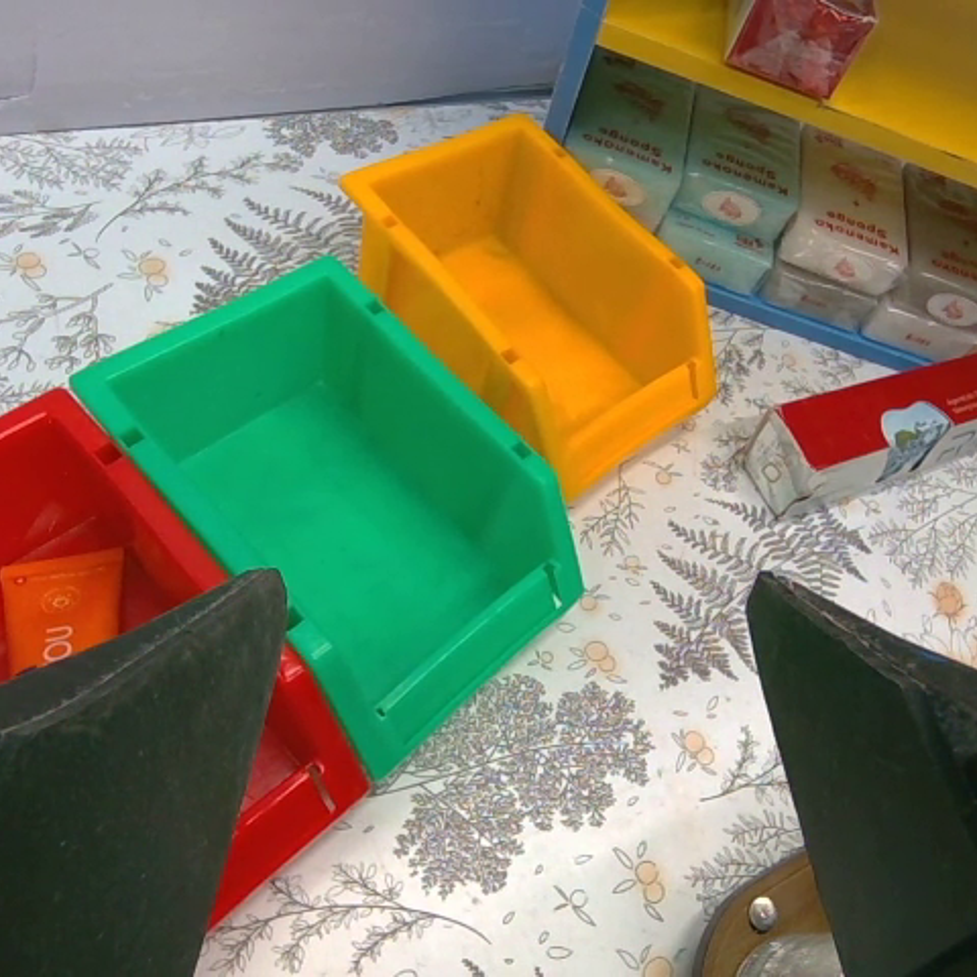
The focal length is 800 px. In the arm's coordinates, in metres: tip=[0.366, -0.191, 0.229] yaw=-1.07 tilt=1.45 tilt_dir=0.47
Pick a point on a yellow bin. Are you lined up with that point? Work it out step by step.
Yellow bin: at (566, 316)
Going straight down, the gripper lands at: (388, 807)
Gap right in the picture ≈ 0.075 m
Gap up in the picture ≈ 0.272 m
Picture right, in the arm's axes = (cos(yaw), sin(yaw)) = (cos(-1.07), sin(-1.07)) = (0.480, -0.877)
Picture up, in the arm's axes = (-sin(yaw), cos(yaw)) = (0.877, 0.480)
Move = gap right × picture right + gap up × picture up = 0.075 × (0.480, -0.877) + 0.272 × (0.877, 0.480) = (0.275, 0.065) m
New position = tip + move = (0.366, -0.191) + (0.275, 0.065) = (0.641, -0.126) m
Distance to move = √(0.275² + 0.065²) = 0.283 m
Lined up (within 0.02 m)? 0.283 ≥ 0.02, so no
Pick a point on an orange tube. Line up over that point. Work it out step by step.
Orange tube: at (60, 601)
Going straight down, the gripper lands at: (388, 807)
Gap right in the picture ≈ -0.138 m
Gap up in the picture ≈ 0.065 m
Picture right, in the arm's axes = (cos(yaw), sin(yaw)) = (cos(-1.07), sin(-1.07)) = (0.480, -0.877)
Picture up, in the arm's axes = (-sin(yaw), cos(yaw)) = (0.877, 0.480)
Move = gap right × picture right + gap up × picture up = -0.138 × (0.480, -0.877) + 0.065 × (0.877, 0.480) = (-0.009, 0.152) m
New position = tip + move = (0.366, -0.191) + (-0.009, 0.152) = (0.357, -0.039) m
Distance to move = √((-0.009)² + 0.152²) = 0.152 m
Already lined up (within 0.02 m)? 0.152 ≥ 0.02, so no
